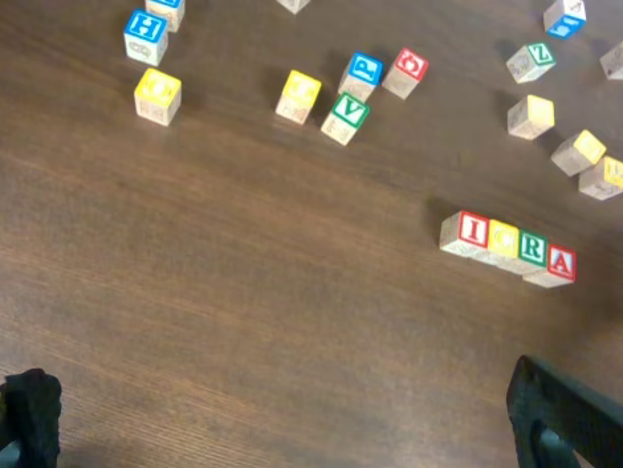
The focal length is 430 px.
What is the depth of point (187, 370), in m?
0.327
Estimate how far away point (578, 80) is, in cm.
51.6
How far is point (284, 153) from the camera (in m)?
0.399
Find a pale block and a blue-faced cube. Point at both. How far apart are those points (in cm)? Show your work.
Pale block: pixel (530, 118), depth ≈ 44.0 cm
Blue-faced cube: pixel (569, 19), depth ≈ 51.0 cm
Gap across the image ≈ 16.5 cm
Depth gap = 51.0 - 44.0 = 7.0 cm
Total distance = sqrt(gap across the image^2 + depth gap^2) = sqrt(16.5^2 + 7.0^2) = 17.9 cm
